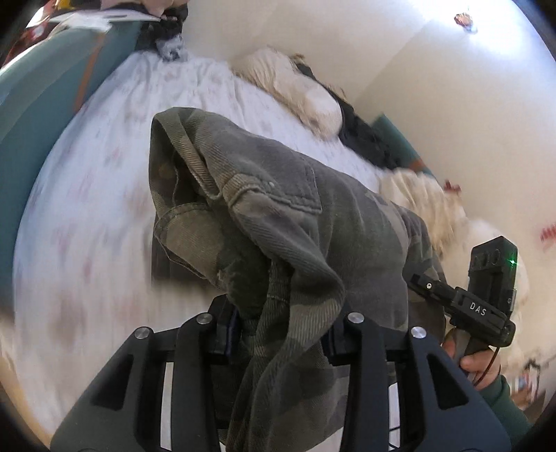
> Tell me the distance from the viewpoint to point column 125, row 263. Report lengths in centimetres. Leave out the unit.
22.1
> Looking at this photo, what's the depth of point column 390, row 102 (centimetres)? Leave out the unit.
116.1
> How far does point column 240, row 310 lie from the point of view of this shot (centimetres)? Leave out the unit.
8.9
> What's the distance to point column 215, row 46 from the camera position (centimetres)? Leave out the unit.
81.6
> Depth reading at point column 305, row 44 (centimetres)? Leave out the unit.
94.6
